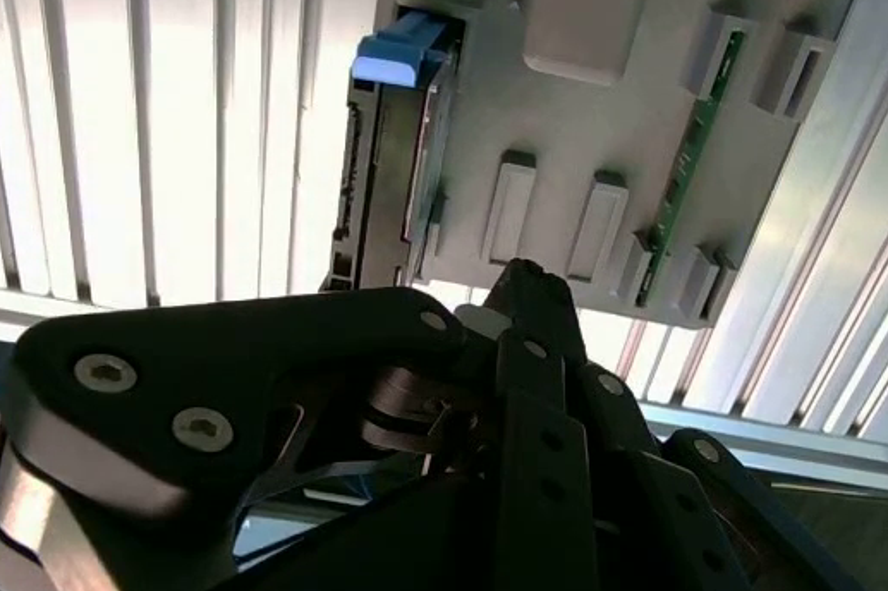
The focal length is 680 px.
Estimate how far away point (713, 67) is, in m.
0.30
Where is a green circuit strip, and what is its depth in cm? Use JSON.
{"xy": [701, 119], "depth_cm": 31.3}
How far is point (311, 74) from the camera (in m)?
0.33
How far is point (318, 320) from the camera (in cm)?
10.0
